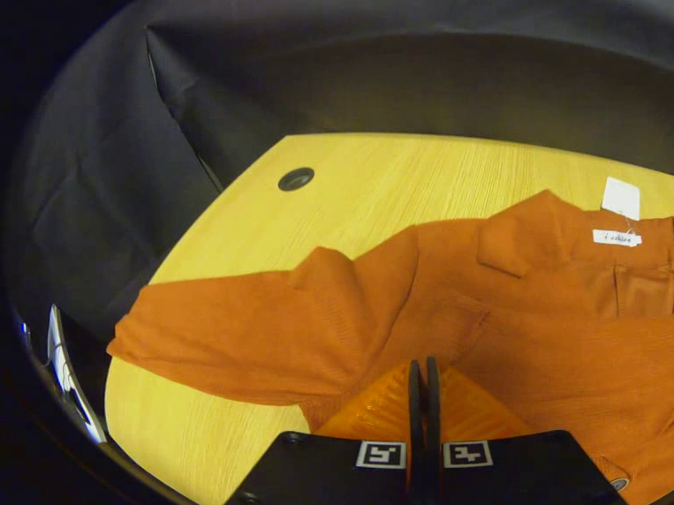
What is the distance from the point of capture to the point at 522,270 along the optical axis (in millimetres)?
188

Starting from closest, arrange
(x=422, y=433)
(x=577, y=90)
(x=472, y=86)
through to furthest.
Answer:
(x=422, y=433)
(x=577, y=90)
(x=472, y=86)

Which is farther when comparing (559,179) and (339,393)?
(559,179)

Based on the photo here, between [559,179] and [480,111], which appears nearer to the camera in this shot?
[559,179]

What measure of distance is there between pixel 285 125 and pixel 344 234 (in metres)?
0.28

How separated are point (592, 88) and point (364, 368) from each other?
1.304 feet

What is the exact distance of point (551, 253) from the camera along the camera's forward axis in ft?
0.61

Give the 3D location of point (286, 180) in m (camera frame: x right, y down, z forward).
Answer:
(-0.077, -0.114, 0.394)

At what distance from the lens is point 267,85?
0.35 metres

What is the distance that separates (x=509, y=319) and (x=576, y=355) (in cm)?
6.2

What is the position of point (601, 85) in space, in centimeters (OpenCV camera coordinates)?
(26.8, -22.0, 15.2)

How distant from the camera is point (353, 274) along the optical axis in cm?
24.0

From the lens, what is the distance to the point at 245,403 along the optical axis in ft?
0.65

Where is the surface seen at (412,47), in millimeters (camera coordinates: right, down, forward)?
(65, -280, 247)

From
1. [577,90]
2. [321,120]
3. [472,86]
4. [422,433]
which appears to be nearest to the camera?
[422,433]

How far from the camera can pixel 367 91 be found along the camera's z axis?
342 mm

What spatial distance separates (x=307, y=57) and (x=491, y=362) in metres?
0.44

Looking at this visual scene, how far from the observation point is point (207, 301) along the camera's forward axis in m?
0.28

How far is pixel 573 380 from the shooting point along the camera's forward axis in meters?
0.12

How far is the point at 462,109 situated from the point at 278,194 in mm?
276

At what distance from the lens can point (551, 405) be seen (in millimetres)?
118

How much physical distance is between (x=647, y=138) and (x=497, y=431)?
1.330ft

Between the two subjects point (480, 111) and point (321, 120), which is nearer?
point (480, 111)
